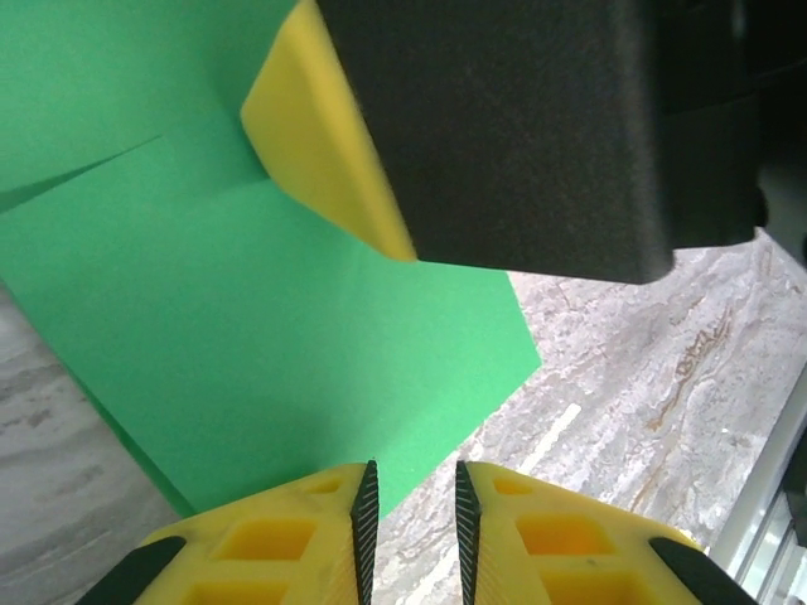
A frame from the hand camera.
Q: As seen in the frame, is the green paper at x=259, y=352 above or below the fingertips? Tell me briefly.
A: In the frame, the green paper at x=259, y=352 is above the fingertips.
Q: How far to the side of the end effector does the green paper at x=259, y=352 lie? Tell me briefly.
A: For the green paper at x=259, y=352: 3.1 centimeters to the left.
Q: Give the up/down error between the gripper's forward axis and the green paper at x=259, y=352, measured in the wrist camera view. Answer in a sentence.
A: Go 2.2 centimeters up.
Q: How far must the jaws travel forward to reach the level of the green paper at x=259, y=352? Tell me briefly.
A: Looks like 1.4 centimeters.
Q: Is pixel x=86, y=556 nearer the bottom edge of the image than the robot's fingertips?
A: Yes.
